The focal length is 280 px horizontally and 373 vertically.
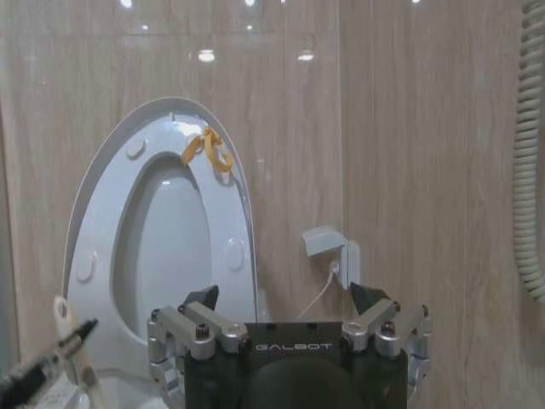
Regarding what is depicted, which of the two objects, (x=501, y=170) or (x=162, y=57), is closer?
(x=501, y=170)

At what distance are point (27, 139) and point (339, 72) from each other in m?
1.00

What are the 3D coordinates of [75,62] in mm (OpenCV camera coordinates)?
(-608, -331, 837)

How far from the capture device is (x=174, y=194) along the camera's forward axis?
631 mm

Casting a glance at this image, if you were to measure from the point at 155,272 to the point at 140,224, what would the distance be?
8.7 cm

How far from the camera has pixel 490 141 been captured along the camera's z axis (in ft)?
1.12

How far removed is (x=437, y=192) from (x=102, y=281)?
62.5 centimetres

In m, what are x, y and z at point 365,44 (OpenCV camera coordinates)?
(0.234, -0.311, 0.702)

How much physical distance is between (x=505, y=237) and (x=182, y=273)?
0.57m

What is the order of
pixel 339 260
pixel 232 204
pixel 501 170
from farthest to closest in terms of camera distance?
pixel 339 260, pixel 232 204, pixel 501 170

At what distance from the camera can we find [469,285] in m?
0.38

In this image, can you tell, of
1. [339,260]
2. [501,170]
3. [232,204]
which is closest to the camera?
[501,170]

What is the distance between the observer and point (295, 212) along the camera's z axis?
0.93 m

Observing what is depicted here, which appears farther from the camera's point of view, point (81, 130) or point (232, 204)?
point (81, 130)

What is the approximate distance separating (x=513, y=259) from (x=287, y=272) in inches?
26.52

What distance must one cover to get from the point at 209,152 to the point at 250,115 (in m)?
0.36

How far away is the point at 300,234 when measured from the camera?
0.94 m

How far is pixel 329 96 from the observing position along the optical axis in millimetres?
912

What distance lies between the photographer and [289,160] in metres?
0.92

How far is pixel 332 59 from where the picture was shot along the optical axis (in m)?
0.90

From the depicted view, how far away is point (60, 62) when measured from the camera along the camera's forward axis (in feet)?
2.74

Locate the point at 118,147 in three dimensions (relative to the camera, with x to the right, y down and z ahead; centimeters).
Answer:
(-34.5, -9.9, 61.0)
